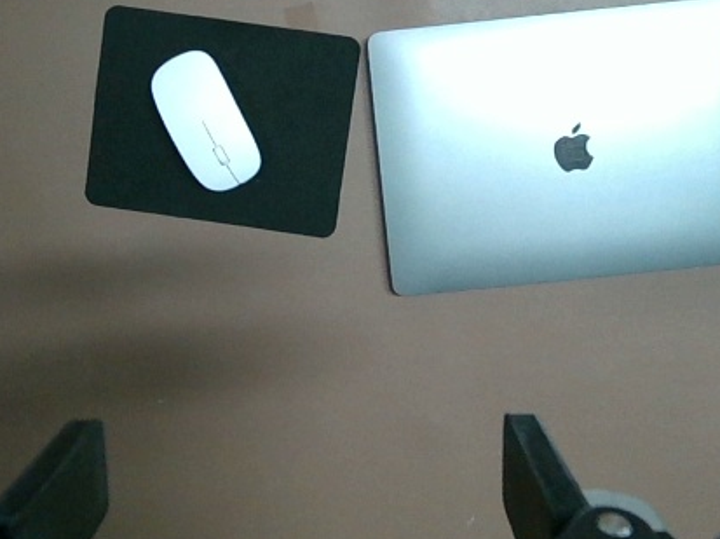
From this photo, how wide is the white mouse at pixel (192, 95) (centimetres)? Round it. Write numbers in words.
Five centimetres.

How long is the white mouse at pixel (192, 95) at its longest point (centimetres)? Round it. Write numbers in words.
Eleven centimetres.

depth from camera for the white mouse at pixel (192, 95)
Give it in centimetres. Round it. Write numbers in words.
Fifty-two centimetres.

